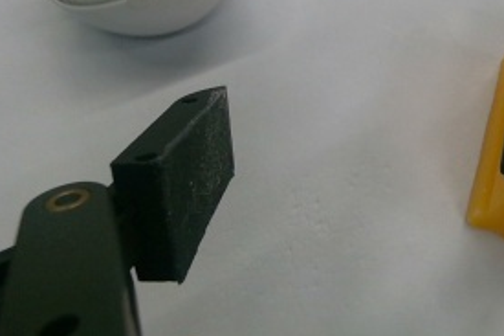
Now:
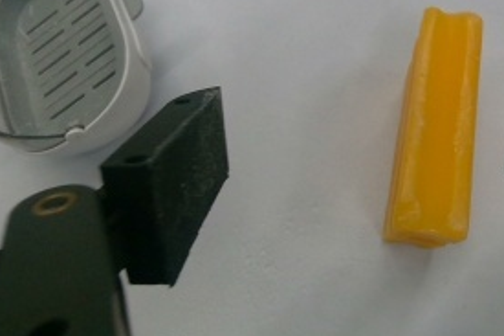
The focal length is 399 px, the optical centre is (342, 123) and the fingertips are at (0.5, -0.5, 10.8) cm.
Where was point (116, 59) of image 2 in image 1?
out of view
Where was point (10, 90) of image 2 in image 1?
out of view
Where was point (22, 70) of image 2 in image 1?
out of view
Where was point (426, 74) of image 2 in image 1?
out of view
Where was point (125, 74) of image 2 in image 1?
out of view
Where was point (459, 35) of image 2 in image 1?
out of view
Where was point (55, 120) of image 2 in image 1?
out of view
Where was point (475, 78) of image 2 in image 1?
out of view
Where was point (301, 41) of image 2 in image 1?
[392, 0]
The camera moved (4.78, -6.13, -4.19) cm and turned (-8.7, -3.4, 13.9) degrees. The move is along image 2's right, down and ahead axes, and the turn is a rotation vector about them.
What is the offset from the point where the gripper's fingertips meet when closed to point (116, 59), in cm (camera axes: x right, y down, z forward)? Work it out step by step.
In image 1: out of view, so can't triangulate
Depth ≈ 20.6 cm
Right of the camera = (x - centre x) × depth / focal length = (116 - 342) × 20.6 / 399 = -11.7 cm
Down from the camera = (y - centre y) × depth / focal length = (59 - 123) × 20.6 / 399 = -3.3 cm
From the fingertips = (right, down, depth) - fingertips = (-11.7, -3.3, 20.6) - (0.5, -0.5, 10.8) = (-12.2, -2.8, 9.8) cm
Would closing now pinch that exact spot? no
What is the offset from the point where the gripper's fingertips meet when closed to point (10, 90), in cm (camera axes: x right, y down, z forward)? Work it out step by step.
In image 1: out of view, so can't triangulate
Depth ≈ 22.5 cm
Right of the camera ≈ -19.0 cm
Down from the camera ≈ -1.9 cm
From the fingertips = (right, down, depth) - fingertips = (-19.0, -1.9, 22.5) - (0.5, -0.5, 10.8) = (-19.5, -1.4, 11.7) cm
Would closing now pinch that exact spot? no
